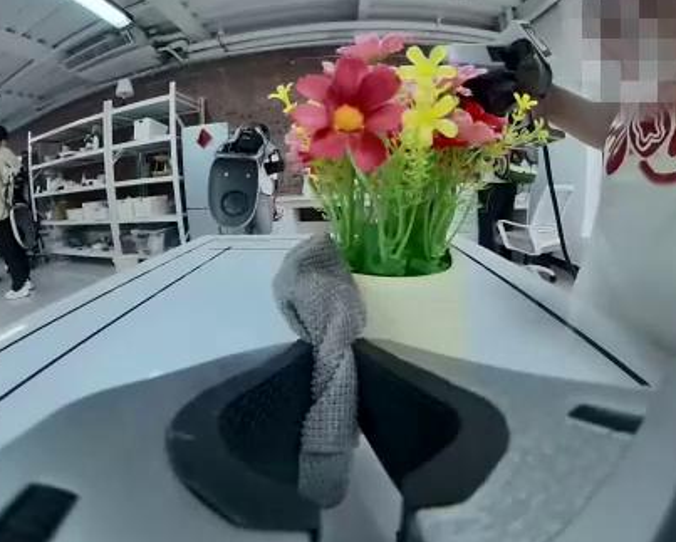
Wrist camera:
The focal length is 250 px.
1. dist the surface at [237, 37] to the surface at [445, 31]?
7.7 ft.
2. dist the surface at [247, 36] to the surface at [168, 353]?
10.6 ft.
3. dist the surface at [173, 47] to the surface at [138, 46]?
1.5 ft.
4. Does the camera see the surface at [237, 37] at a greater distance than the surface at [168, 353]? Reply YES or NO.
YES.
5. Tell me how far into the scene the surface at [138, 46] sits, measured from the camera.
5.5 ft.
6. Is the surface at [148, 59] less than 3 ft out from the lens? Reply YES or NO.
NO.
